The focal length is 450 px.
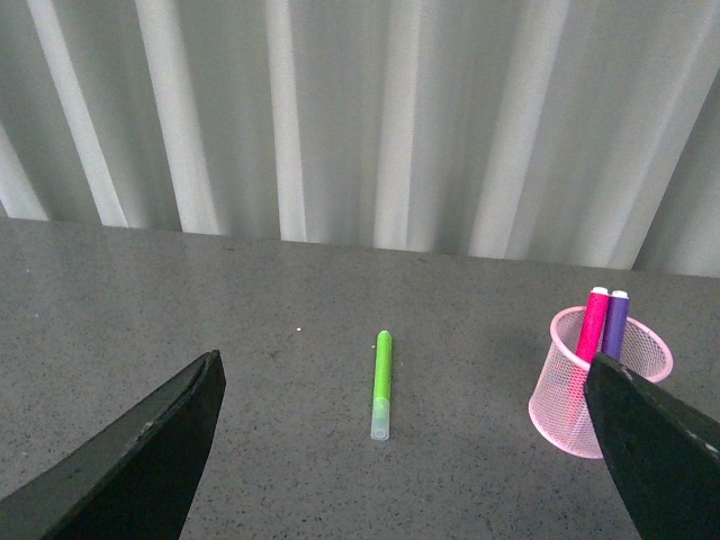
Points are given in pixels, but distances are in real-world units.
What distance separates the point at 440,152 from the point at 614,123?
0.744ft

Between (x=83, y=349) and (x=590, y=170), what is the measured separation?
673 millimetres

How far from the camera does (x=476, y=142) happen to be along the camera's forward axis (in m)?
0.62

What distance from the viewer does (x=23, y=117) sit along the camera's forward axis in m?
0.65

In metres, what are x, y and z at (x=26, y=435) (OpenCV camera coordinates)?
(-0.282, 0.135, 0.376)

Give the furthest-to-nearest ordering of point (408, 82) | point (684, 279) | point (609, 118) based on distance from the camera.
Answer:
point (684, 279) → point (609, 118) → point (408, 82)

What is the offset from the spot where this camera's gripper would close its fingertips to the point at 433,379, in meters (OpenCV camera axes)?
(0.065, 0.082, 0.349)

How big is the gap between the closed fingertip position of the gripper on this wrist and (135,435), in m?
0.05

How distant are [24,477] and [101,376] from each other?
0.359 ft

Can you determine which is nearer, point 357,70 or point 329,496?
point 329,496

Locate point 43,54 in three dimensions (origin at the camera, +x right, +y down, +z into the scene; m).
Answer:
(-0.422, -0.296, 0.593)

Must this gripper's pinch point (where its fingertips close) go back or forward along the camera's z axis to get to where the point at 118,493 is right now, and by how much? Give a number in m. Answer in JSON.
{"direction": "back", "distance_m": 0.038}

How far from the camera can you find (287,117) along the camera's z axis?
0.58m

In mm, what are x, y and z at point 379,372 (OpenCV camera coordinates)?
(19, 95, 441)

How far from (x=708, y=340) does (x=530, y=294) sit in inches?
8.07

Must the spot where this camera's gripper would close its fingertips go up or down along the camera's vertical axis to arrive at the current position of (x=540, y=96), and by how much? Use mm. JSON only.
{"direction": "up", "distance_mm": 237}

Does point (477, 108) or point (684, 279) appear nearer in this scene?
point (477, 108)

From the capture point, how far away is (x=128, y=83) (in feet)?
2.02

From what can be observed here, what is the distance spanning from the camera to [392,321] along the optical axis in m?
0.53

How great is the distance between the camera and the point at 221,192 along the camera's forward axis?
0.67 meters

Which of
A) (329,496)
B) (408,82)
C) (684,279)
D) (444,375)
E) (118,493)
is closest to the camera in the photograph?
(118,493)

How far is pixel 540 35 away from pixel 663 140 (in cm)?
20.5

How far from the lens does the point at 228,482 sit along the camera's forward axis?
0.35 metres

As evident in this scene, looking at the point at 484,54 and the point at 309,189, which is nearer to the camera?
the point at 484,54

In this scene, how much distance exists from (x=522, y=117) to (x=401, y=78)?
0.518 ft

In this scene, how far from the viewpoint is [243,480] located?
1.140ft

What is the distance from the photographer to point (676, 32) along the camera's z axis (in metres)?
0.50
